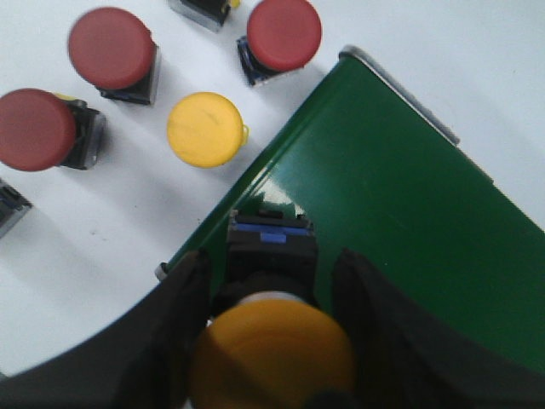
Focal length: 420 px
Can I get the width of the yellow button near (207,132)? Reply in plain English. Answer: The real width of the yellow button near (207,132) is roughly 37 mm.
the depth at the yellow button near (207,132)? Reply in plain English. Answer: The depth of the yellow button near (207,132) is 207 mm.
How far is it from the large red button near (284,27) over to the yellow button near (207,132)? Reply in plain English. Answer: The large red button near (284,27) and the yellow button near (207,132) are 64 mm apart.
